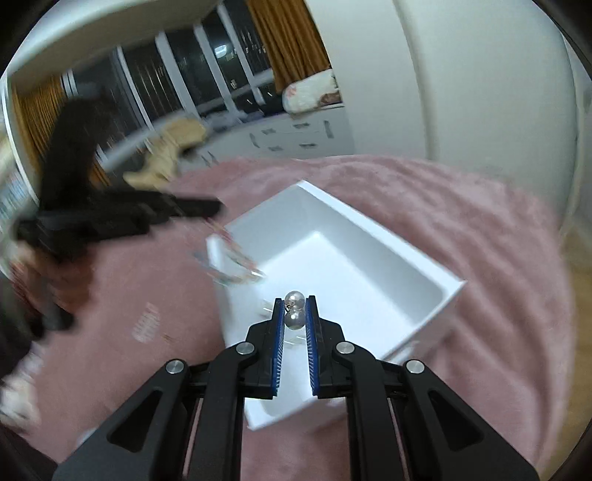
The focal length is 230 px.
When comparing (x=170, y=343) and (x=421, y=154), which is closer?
(x=170, y=343)

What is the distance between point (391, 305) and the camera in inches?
9.85

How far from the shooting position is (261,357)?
2.88 inches

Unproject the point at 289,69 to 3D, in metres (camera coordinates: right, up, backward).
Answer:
(-0.050, 1.596, -1.603)

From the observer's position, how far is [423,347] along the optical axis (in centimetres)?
16.6

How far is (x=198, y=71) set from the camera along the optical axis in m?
2.030

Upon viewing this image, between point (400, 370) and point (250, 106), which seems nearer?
point (400, 370)

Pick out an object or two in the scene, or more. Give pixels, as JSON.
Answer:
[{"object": "pearl bracelet", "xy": [295, 319]}]

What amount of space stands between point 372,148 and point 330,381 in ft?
3.773

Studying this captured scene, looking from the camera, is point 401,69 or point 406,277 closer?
point 406,277

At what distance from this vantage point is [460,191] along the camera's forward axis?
12.95 inches

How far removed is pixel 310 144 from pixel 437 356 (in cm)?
167.2

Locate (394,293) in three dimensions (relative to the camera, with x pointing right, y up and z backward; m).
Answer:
(0.111, -0.053, -0.235)

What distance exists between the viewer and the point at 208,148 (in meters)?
1.893

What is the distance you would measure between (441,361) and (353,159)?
51.9 centimetres

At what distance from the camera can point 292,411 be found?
4.81 inches

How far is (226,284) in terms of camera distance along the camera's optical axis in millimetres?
250

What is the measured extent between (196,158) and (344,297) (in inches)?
78.70
